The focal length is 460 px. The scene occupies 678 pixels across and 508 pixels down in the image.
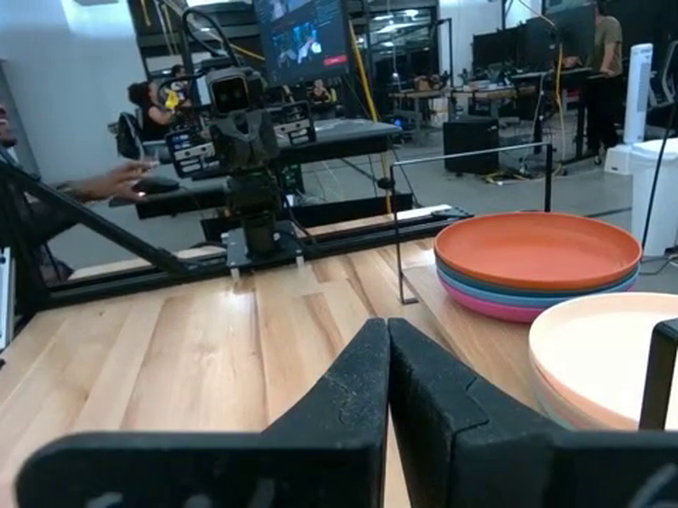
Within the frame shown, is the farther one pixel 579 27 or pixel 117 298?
pixel 579 27

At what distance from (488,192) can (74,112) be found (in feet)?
12.742

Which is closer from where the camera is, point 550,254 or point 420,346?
point 420,346

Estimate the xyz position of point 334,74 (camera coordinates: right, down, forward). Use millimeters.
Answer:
(-12, -457, 1163)

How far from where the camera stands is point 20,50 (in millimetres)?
4180

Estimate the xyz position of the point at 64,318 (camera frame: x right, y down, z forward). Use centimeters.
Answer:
(-40.8, 9.5, 68.3)

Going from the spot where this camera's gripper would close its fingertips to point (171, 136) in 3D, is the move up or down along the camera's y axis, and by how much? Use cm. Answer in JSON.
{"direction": "up", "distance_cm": 16.5}

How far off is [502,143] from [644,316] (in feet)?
12.761

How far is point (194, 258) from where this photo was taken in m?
0.792

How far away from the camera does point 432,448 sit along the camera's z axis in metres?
0.072

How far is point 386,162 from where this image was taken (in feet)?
4.284

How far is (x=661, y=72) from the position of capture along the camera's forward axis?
3.704m

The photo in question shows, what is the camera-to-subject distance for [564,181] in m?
3.719

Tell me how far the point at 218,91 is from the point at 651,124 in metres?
4.393

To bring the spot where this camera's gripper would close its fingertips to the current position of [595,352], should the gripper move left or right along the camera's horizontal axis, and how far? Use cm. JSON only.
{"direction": "right", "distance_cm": 17.3}

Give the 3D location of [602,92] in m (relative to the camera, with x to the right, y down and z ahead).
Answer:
(2.148, -1.318, 3.667)

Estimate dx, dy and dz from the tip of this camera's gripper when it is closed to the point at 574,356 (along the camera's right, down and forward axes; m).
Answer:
(0.154, 0.054, 0.211)

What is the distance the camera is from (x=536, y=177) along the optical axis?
148.70 inches

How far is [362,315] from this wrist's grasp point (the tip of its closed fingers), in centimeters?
47.1

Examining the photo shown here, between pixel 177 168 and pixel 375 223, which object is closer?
pixel 177 168

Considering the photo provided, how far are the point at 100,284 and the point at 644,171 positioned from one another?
2.569m

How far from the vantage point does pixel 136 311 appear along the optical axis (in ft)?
2.222

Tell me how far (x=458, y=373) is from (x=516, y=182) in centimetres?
401.1

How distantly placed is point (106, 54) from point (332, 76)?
408.0cm

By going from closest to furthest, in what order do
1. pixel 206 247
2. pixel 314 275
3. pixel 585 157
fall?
pixel 314 275
pixel 206 247
pixel 585 157

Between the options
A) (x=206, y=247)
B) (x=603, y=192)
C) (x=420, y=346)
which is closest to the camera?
(x=420, y=346)

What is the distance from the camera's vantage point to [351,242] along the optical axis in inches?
31.04
